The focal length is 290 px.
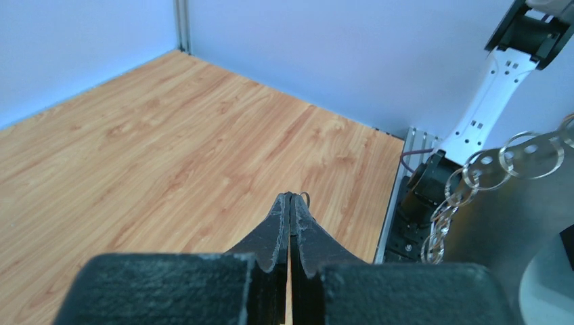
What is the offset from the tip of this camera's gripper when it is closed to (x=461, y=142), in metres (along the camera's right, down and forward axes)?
(0.263, -0.053, 0.300)

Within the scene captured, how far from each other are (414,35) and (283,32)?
12.83 inches

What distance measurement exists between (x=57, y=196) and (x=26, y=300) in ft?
0.537

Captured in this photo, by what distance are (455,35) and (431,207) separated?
0.384m

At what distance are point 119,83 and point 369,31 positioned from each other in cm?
60.9

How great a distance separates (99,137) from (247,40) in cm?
46.7

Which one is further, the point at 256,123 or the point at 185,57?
the point at 185,57

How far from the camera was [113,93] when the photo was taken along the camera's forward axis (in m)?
0.669

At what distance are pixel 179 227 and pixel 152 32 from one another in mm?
603

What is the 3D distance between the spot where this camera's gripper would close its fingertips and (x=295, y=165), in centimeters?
45.6

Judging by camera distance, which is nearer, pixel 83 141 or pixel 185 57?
pixel 83 141

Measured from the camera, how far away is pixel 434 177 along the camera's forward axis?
0.450 meters

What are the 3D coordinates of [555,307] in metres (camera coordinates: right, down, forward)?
(0.428, 0.232, 0.472)

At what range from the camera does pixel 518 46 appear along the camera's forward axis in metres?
0.430

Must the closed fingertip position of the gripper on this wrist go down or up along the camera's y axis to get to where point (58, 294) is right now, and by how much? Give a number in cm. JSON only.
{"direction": "down", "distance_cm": 14.6}

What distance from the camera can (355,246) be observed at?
494 millimetres

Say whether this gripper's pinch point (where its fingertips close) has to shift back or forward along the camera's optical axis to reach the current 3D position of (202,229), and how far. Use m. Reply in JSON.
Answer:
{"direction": "forward", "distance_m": 0.317}

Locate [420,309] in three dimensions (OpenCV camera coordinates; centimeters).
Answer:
(1.3, 1.5, 3.0)

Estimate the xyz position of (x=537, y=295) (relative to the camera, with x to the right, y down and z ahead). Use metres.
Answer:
(0.410, 0.217, 0.483)

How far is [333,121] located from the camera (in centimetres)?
74.2

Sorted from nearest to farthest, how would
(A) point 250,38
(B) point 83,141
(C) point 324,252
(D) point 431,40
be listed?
1. (C) point 324,252
2. (B) point 83,141
3. (D) point 431,40
4. (A) point 250,38

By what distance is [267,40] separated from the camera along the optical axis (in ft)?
2.628

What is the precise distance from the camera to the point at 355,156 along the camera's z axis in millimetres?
660

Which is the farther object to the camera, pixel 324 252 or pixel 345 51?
pixel 345 51

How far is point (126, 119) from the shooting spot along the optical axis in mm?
615

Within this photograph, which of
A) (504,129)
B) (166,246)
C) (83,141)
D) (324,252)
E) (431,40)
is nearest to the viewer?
(324,252)

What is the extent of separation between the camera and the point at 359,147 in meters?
0.687
